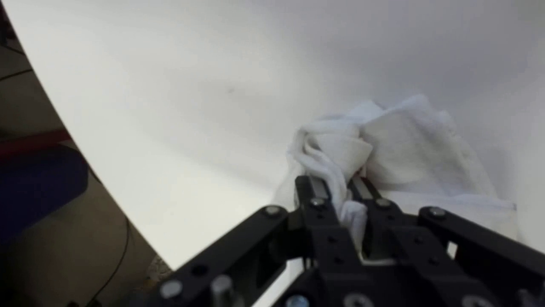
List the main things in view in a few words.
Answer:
white cloth, black gripper, white table, dark cables, blue object
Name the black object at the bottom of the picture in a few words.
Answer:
a robot gripper
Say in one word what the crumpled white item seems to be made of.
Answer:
fabric
checking depth order, the table @ (x=170, y=98) or the point at (x=370, y=82) nearer the camera? Answer in a sentence.
Answer:
The point at (x=370, y=82) is closer.
So how far is the table @ (x=170, y=98) from the towel @ (x=417, y=149)? Tell me briefly.
Answer:
Somewhere around 14.7 centimetres.
